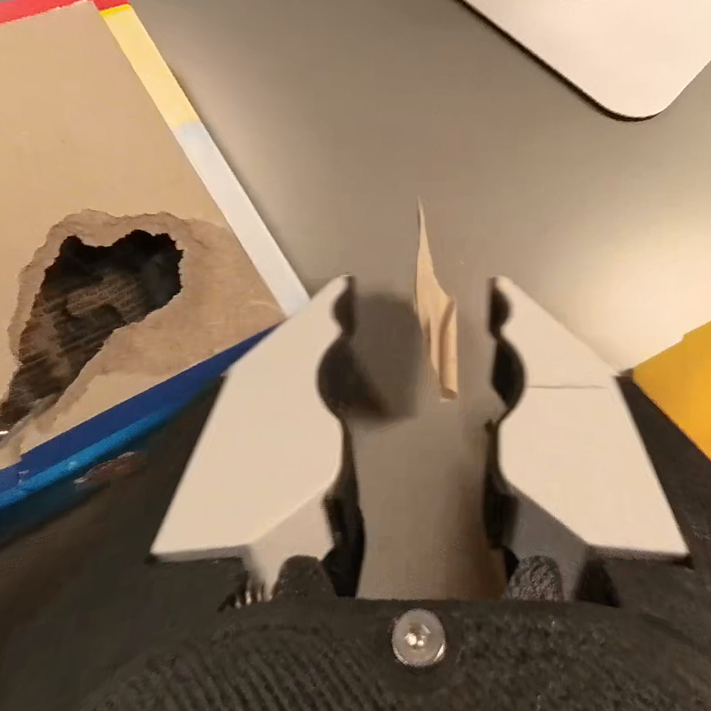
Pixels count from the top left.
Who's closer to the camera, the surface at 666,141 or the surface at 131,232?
the surface at 131,232
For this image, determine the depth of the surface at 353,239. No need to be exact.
roughly 23cm
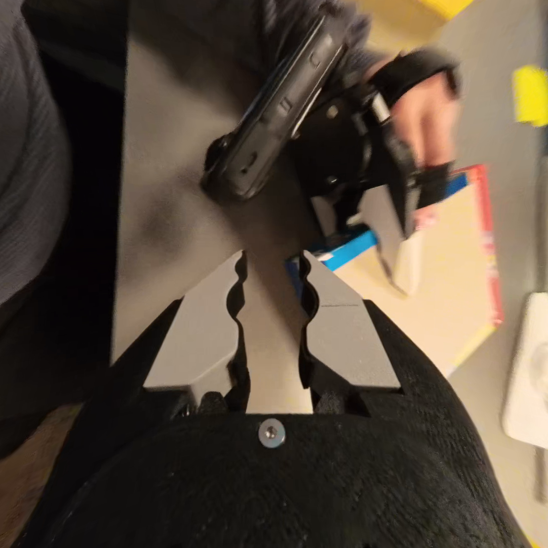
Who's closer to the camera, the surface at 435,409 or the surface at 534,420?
the surface at 435,409
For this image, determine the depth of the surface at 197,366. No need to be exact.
roughly 7cm
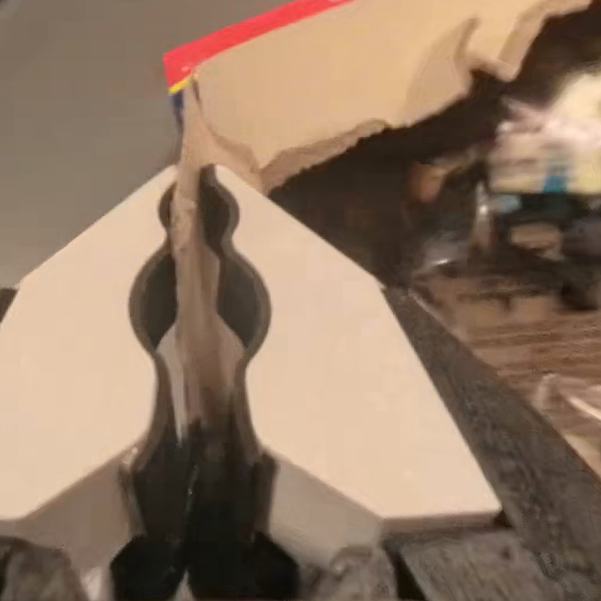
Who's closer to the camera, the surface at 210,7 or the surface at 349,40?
the surface at 349,40
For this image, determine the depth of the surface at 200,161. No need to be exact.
roughly 14cm
